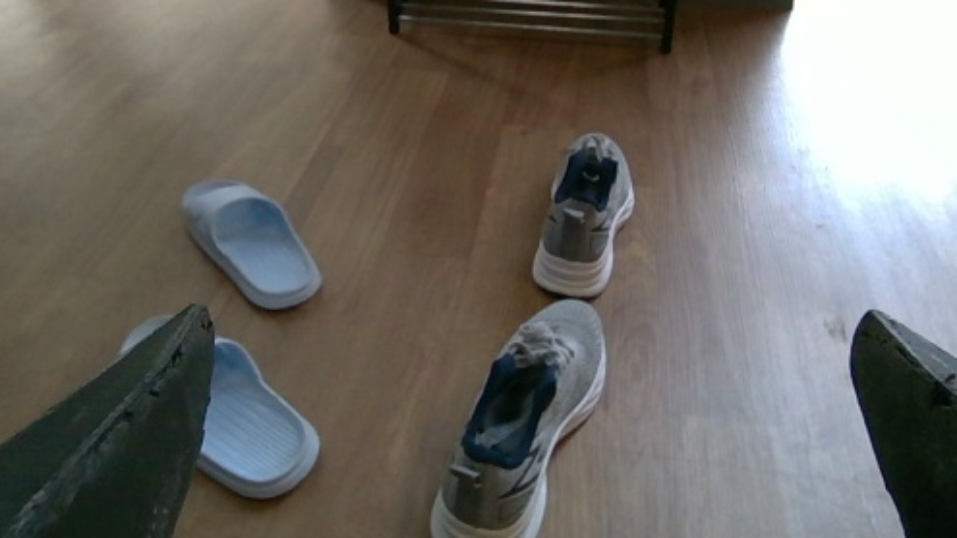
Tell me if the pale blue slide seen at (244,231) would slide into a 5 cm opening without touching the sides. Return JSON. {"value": false}
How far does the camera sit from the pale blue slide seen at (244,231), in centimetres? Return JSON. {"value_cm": 87.7}
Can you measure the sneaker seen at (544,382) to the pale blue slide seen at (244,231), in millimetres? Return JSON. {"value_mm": 447}
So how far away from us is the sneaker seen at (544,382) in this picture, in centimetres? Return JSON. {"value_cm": 56.7}
